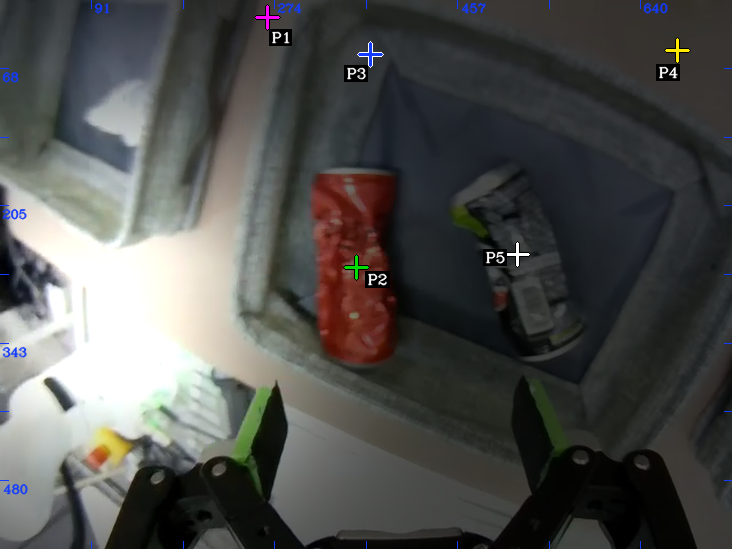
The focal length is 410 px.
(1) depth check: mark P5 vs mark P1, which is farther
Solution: My answer is mark P1.
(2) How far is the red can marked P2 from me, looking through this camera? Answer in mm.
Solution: I'd say 255 mm.
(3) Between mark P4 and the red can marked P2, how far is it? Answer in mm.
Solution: About 266 mm apart.
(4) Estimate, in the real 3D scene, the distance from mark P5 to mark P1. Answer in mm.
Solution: I'd say 246 mm.
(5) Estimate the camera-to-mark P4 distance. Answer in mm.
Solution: 190 mm, roughly.
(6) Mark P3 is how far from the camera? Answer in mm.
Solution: Looks like 242 mm.
